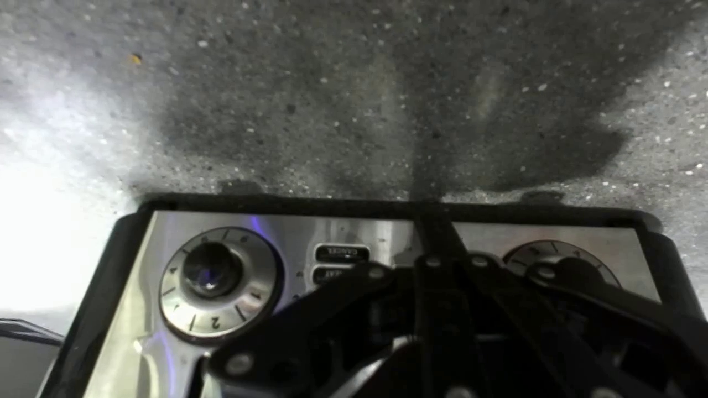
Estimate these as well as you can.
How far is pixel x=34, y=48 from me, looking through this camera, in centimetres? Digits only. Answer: 13.2
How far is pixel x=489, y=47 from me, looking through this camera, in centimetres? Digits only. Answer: 12.5
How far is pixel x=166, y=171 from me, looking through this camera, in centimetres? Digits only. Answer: 18.9
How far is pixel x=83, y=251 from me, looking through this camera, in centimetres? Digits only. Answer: 27.4
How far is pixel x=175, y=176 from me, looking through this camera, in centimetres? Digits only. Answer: 19.3
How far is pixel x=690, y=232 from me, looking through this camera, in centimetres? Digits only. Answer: 21.8
